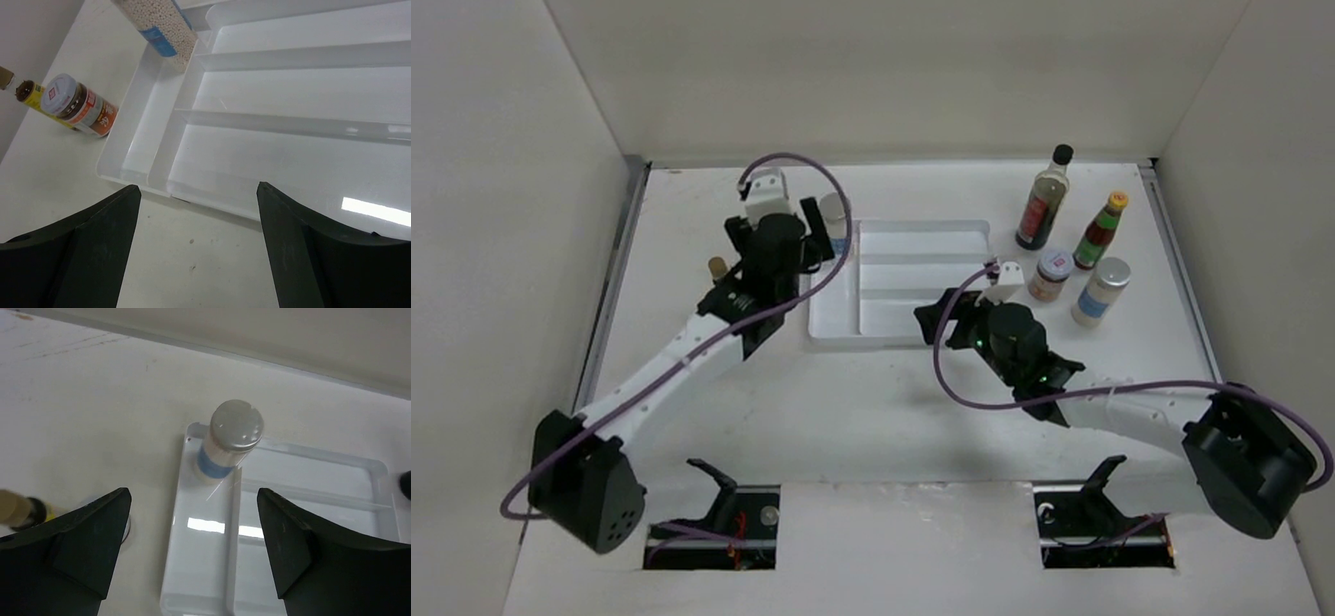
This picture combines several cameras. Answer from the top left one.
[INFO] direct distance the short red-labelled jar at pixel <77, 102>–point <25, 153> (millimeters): 271
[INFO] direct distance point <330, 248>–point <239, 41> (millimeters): 335
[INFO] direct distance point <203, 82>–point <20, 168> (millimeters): 430
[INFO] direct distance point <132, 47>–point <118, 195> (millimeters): 426
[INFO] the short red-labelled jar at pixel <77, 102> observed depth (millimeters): 351
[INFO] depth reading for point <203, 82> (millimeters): 349
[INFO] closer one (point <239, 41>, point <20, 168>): point <239, 41>
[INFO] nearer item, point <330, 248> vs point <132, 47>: point <330, 248>
